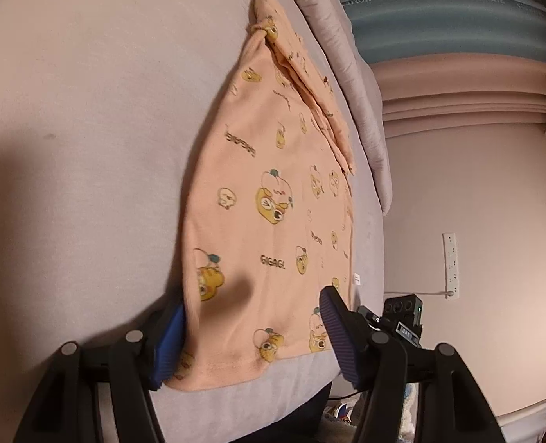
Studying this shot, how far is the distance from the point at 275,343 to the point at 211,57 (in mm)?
231

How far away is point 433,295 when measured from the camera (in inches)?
51.81

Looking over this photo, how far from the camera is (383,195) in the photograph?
3.829 ft

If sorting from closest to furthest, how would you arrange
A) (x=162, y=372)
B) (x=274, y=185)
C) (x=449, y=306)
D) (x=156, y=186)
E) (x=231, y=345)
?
(x=162, y=372) → (x=156, y=186) → (x=231, y=345) → (x=274, y=185) → (x=449, y=306)

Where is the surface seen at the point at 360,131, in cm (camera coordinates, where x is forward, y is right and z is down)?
(81.7, 32.8, -33.9)

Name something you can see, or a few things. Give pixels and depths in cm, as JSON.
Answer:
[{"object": "lilac bed", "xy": [65, 149], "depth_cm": 6.7}, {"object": "shirt", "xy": [272, 208], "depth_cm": 19.9}]

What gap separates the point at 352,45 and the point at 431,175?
116.9cm

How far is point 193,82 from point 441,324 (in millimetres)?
1796

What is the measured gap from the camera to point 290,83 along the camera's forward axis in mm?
288

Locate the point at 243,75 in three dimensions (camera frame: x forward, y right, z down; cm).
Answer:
(18.6, -2.5, -13.1)

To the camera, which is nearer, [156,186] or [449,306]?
[156,186]

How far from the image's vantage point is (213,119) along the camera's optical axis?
0.150 metres

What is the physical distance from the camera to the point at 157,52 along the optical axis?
4.23 inches

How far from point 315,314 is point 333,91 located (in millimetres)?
558

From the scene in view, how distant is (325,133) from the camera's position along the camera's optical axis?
38.4cm

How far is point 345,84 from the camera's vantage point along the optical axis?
0.636 m

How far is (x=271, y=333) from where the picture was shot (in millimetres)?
172

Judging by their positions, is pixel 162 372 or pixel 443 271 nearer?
pixel 162 372
